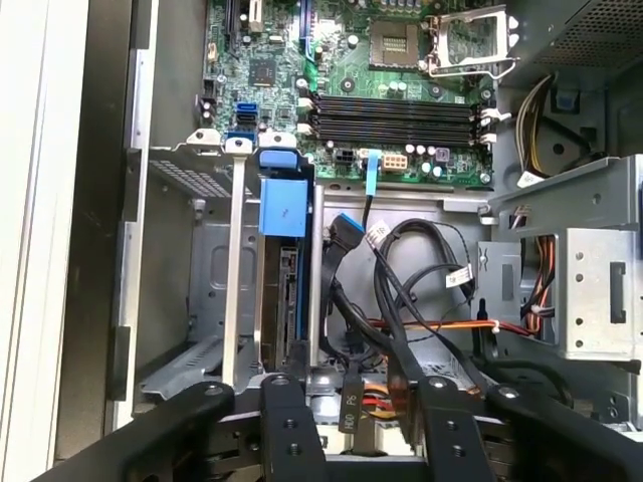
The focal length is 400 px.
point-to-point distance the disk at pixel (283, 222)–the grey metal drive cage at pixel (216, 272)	17.0 cm
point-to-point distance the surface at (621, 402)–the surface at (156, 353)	24.7 cm
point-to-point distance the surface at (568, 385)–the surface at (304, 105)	25.8 cm
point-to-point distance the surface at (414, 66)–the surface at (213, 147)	22.2 cm
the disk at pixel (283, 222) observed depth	18.3 cm
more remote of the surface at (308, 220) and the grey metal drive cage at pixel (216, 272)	the grey metal drive cage at pixel (216, 272)
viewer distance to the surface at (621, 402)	19.2 cm
